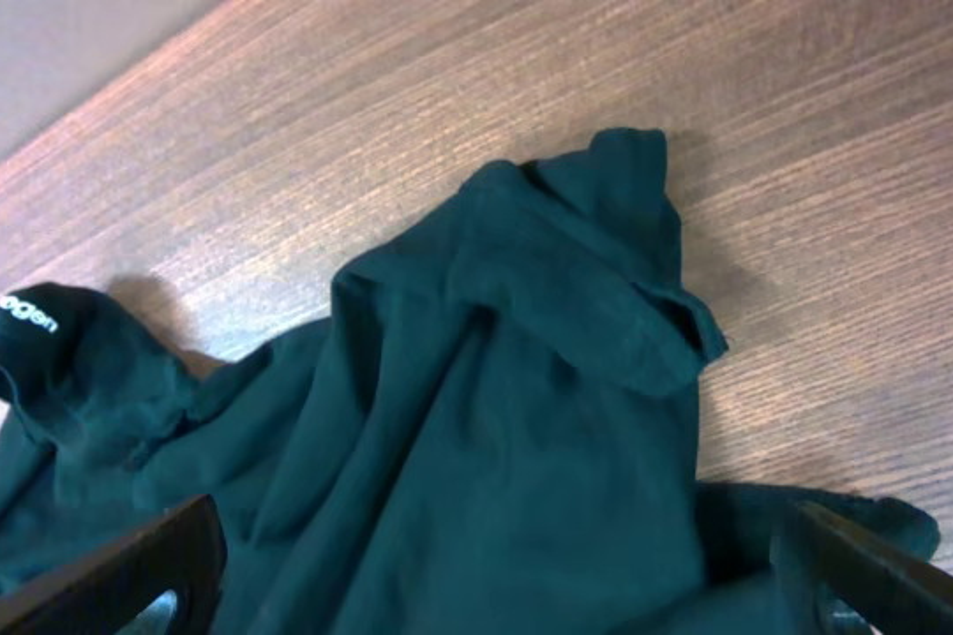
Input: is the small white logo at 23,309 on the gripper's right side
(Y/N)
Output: N.
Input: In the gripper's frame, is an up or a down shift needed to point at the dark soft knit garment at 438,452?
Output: Down.
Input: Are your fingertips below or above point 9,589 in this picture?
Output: Above.
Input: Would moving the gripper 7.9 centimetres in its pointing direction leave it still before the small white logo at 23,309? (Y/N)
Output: Y.
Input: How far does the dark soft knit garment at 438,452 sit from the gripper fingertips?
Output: Around 0.16 metres.
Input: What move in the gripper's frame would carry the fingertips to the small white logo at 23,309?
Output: Left by 0.24 metres; down by 0.04 metres; forward by 0.19 metres.
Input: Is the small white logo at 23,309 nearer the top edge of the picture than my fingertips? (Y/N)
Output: Y.
